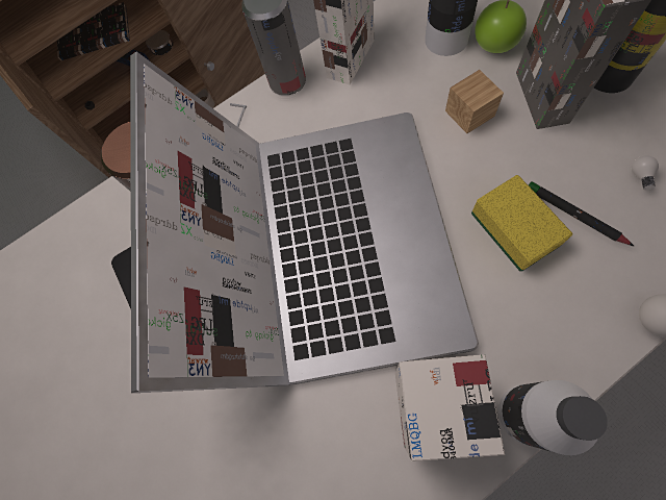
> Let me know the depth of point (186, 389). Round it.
approximately 33 centimeters
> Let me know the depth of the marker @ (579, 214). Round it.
approximately 48 centimeters
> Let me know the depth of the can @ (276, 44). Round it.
approximately 51 centimeters
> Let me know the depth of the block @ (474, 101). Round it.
approximately 51 centimeters
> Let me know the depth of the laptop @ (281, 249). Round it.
approximately 51 centimeters
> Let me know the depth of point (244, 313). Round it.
approximately 42 centimeters
